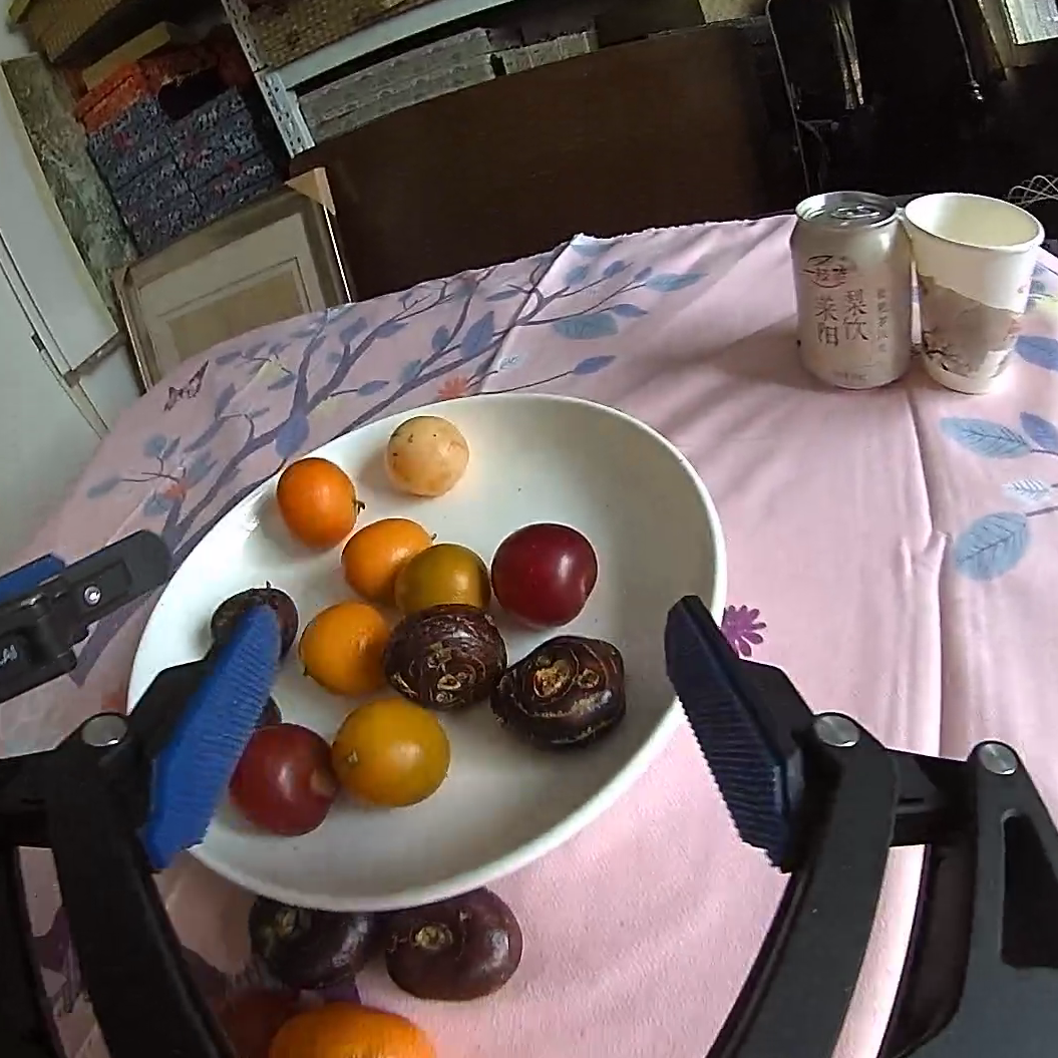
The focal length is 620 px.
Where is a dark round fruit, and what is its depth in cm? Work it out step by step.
Pixel: (445, 660)
Edge pixels: (383, 657), (505, 657)
Apparent size = 505 - 383 = 122 px
Real size: about 4.2 cm
Depth = focal length * real size / apparent size = 620 * 4.2 / 122 = 21.3 cm
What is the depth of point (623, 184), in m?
0.976
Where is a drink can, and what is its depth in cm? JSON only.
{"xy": [851, 252], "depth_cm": 23.4}
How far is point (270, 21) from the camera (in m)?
0.929
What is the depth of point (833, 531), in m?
0.218
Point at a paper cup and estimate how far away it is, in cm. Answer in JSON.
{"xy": [974, 248], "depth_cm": 18.8}
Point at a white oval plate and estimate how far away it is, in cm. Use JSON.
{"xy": [584, 464], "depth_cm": 28.3}
